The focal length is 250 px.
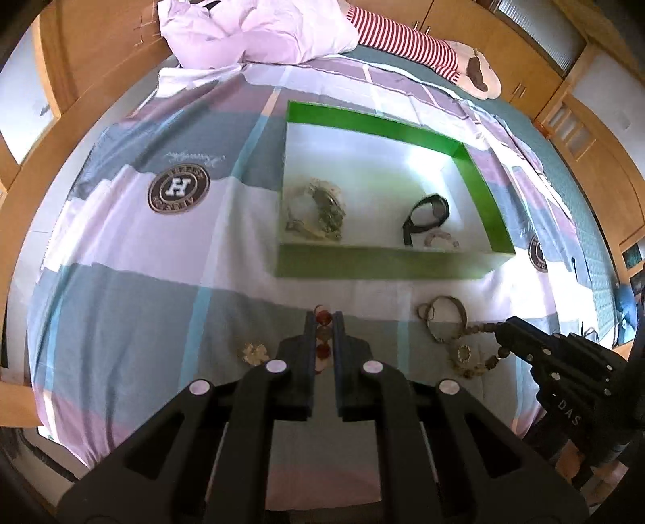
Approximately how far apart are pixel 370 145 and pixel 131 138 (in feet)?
1.183

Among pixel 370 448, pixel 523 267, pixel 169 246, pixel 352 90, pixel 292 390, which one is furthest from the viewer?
pixel 352 90

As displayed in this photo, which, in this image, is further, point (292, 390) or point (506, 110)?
point (506, 110)

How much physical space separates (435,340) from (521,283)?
22.7 centimetres

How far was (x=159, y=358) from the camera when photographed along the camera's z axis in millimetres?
176

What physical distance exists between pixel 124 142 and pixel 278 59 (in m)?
0.383

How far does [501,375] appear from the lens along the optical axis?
23.8 cm

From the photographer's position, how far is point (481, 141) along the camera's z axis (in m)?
0.488

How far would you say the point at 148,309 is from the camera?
0.627 ft

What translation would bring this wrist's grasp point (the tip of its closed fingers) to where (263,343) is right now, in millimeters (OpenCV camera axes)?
(-52, 41, 76)

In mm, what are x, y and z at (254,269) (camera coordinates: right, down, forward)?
(-66, 11, 236)

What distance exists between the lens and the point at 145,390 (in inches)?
6.20

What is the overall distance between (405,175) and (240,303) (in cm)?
29.3

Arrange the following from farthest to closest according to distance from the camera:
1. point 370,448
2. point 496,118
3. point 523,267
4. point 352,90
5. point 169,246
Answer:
1. point 496,118
2. point 352,90
3. point 523,267
4. point 169,246
5. point 370,448

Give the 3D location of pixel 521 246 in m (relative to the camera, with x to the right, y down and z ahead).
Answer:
(0.373, -0.019, 0.354)

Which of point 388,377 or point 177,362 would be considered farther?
point 177,362

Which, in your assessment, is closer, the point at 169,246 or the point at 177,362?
the point at 177,362

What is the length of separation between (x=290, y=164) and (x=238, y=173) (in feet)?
0.226

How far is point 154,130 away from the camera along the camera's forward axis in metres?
0.260

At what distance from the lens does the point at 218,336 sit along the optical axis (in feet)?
0.655

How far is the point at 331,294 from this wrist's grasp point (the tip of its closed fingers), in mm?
113

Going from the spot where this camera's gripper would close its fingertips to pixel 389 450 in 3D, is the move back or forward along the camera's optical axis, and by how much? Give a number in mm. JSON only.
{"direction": "back", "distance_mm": 86}

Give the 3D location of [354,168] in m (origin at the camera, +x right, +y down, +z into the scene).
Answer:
(0.044, -0.123, 0.328)

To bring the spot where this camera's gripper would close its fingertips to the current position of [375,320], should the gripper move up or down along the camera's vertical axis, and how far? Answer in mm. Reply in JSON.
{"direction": "down", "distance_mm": 29}

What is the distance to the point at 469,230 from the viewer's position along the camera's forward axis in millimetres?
316

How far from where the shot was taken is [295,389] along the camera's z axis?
0.230 feet

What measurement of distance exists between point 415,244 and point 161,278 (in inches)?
11.37
